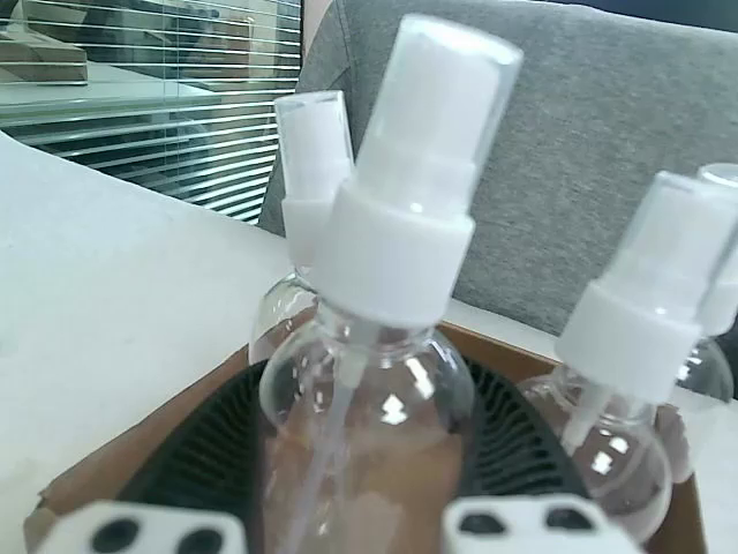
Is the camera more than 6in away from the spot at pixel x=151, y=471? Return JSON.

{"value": false}

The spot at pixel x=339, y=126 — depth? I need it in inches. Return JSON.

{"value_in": 5.0}

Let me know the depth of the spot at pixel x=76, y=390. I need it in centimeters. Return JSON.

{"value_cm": 23.3}

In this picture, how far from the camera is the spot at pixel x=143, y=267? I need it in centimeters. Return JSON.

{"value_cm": 33.4}

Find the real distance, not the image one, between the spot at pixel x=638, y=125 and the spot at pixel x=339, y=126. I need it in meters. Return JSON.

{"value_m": 0.232}

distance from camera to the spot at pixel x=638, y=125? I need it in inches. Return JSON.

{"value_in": 11.5}

